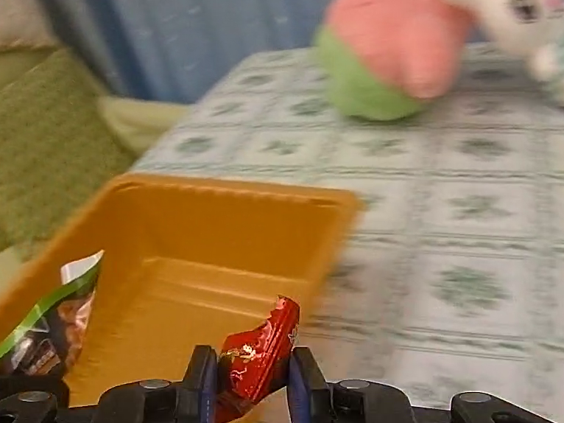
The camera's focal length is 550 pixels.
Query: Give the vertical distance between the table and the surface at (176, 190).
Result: 0.063 metres
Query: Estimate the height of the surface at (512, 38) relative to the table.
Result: 0.080 metres
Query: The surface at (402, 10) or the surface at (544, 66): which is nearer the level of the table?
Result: the surface at (544, 66)
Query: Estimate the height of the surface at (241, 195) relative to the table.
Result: 0.063 metres
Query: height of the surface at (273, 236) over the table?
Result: 0.033 metres
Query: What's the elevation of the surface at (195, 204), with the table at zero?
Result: 0.053 metres
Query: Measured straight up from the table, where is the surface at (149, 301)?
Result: 0.000 metres
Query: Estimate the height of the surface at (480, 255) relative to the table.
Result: 0.000 metres
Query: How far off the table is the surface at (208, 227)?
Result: 0.035 metres
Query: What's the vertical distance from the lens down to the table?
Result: 0.272 metres
